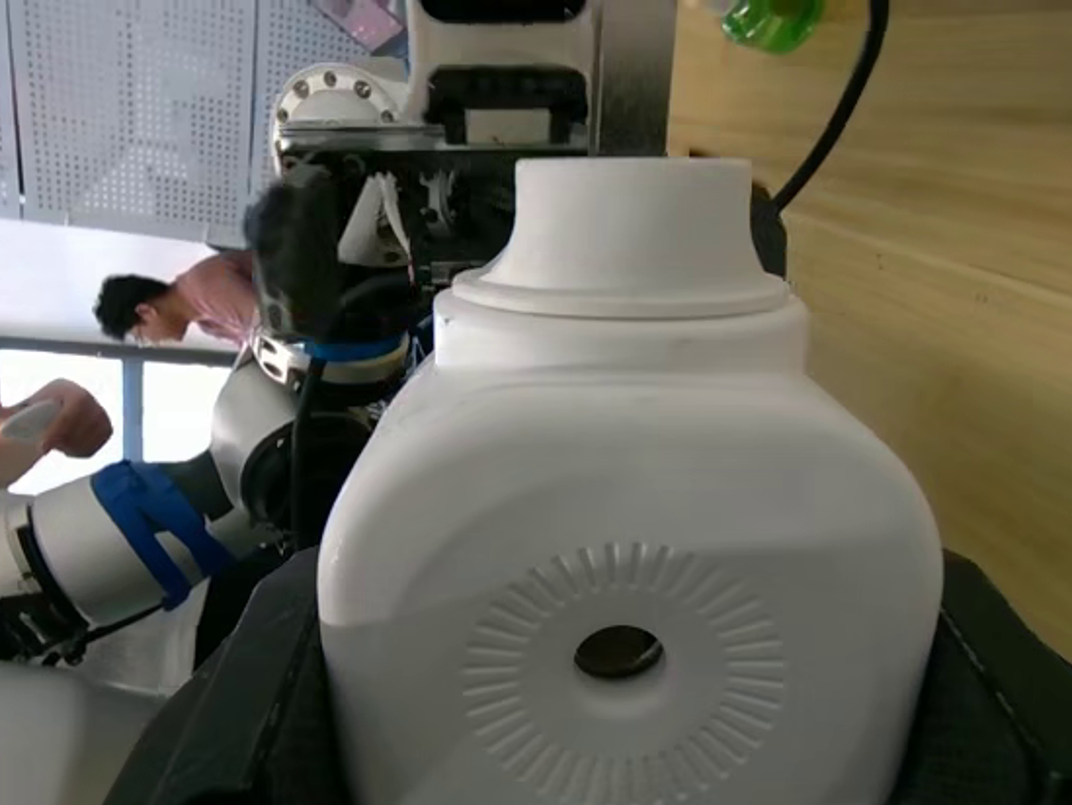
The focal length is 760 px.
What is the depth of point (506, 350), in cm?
6.9
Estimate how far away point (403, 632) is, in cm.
6.8
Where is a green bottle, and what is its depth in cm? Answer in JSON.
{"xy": [778, 28], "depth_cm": 34.3}
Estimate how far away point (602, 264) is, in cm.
6.6
